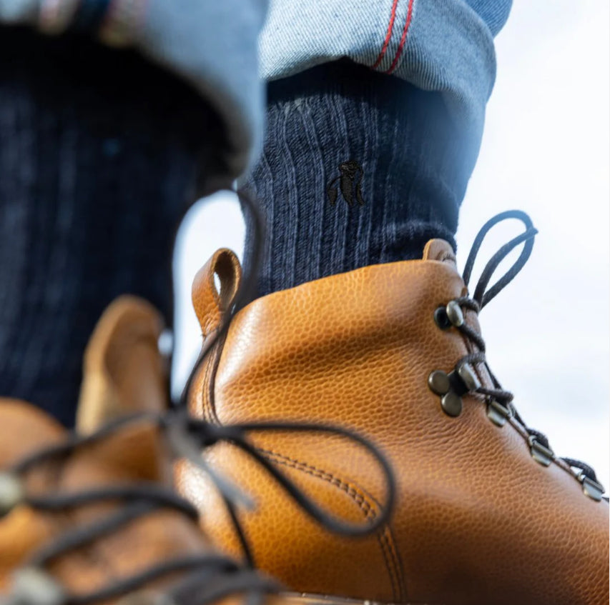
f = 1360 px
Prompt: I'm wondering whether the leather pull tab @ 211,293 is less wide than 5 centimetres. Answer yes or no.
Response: yes

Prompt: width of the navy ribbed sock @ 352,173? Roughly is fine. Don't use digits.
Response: ten centimetres

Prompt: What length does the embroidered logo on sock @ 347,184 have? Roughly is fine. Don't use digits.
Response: two centimetres

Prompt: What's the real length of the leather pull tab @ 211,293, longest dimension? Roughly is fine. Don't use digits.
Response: four centimetres

